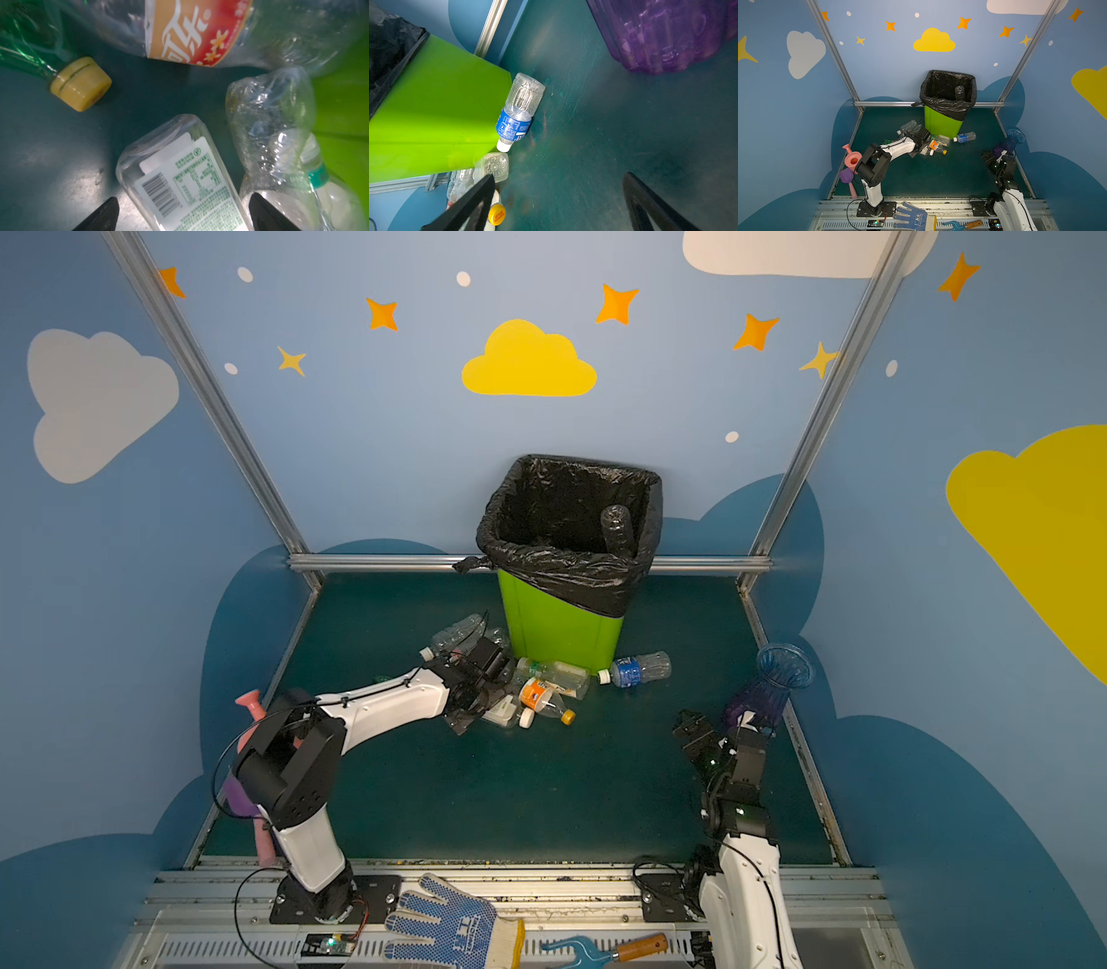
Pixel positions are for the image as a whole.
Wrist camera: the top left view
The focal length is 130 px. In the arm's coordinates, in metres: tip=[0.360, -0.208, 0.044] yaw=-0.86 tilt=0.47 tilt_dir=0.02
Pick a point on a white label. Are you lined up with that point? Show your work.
White label: pixel (179, 170)
Where the gripper would land: (181, 196)
Gap right in the picture ≈ -0.003 m
Gap up in the picture ≈ 0.022 m
Picture right, in the arm's axes = (cos(yaw), sin(yaw)) = (cos(-0.86), sin(-0.86)) = (0.652, -0.758)
Picture up, in the arm's axes = (-sin(yaw), cos(yaw)) = (0.758, 0.652)
Move = gap right × picture right + gap up × picture up = -0.003 × (0.652, -0.758) + 0.022 × (0.758, 0.652) = (0.015, 0.017) m
Target = tip + move = (0.360, -0.208) + (0.015, 0.017) = (0.375, -0.191) m
Length of the move = √(0.015² + 0.017²) = 0.023 m
Lined up (within 0.02 m)? 0.023 ≥ 0.02, so no
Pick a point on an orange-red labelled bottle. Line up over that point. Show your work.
Orange-red labelled bottle: pixel (190, 30)
Where the gripper would land: (181, 196)
Gap right in the picture ≈ -0.003 m
Gap up in the picture ≈ 0.093 m
Picture right, in the arm's axes = (cos(yaw), sin(yaw)) = (cos(-0.86), sin(-0.86)) = (0.652, -0.758)
Picture up, in the arm's axes = (-sin(yaw), cos(yaw)) = (0.758, 0.652)
Move = gap right × picture right + gap up × picture up = -0.003 × (0.652, -0.758) + 0.093 × (0.758, 0.652) = (0.069, 0.063) m
Target = tip + move = (0.360, -0.208) + (0.069, 0.063) = (0.429, -0.145) m
Length of the move = √(0.069² + 0.063²) = 0.093 m
Lined up to begin with (within 0.02 m)? 0.093 ≥ 0.02, so no
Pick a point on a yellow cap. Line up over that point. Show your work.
Yellow cap: pixel (79, 84)
Where the gripper would land: (181, 196)
Gap right in the picture ≈ -0.058 m
Gap up in the picture ≈ 0.072 m
Picture right, in the arm's axes = (cos(yaw), sin(yaw)) = (cos(-0.86), sin(-0.86)) = (0.652, -0.758)
Picture up, in the arm's axes = (-sin(yaw), cos(yaw)) = (0.758, 0.652)
Move = gap right × picture right + gap up × picture up = -0.058 × (0.652, -0.758) + 0.072 × (0.758, 0.652) = (0.017, 0.091) m
Target = tip + move = (0.360, -0.208) + (0.017, 0.091) = (0.377, -0.117) m
Length of the move = √(0.017² + 0.091²) = 0.093 m
Lined up to begin with (within 0.02 m)? 0.093 ≥ 0.02, so no
